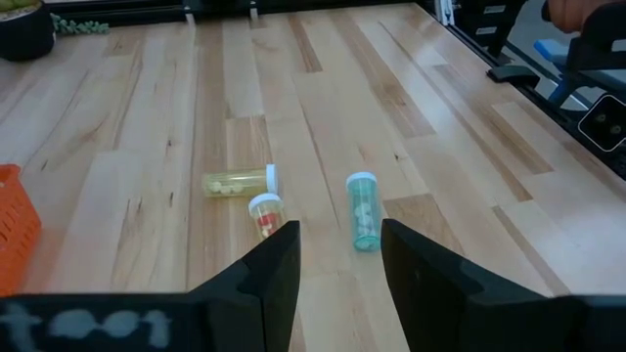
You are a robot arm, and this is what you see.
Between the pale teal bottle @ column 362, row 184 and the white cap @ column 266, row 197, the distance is 0.079 m.
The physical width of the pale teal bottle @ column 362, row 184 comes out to 0.024 m.
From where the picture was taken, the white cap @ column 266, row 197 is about 0.248 m away.
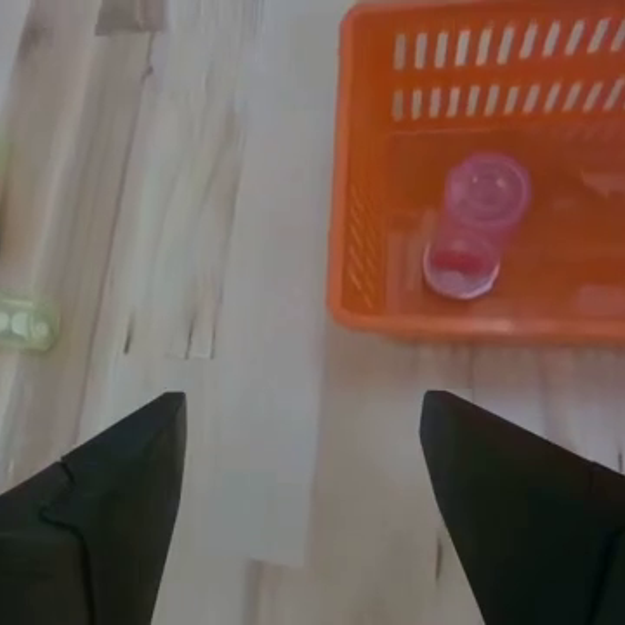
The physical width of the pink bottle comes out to 0.020 m.
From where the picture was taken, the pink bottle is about 0.156 m away.
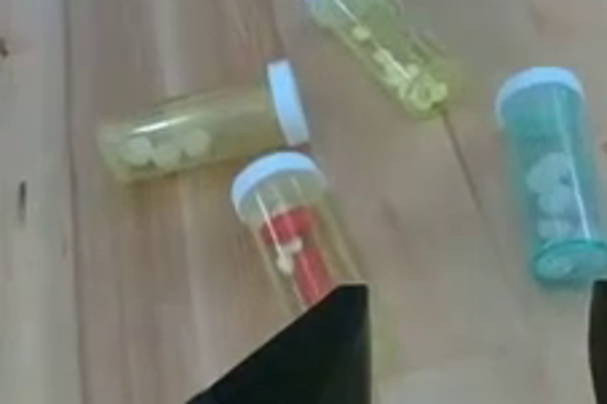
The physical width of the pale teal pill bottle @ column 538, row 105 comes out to 0.024 m.
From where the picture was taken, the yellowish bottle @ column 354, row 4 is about 0.301 m away.
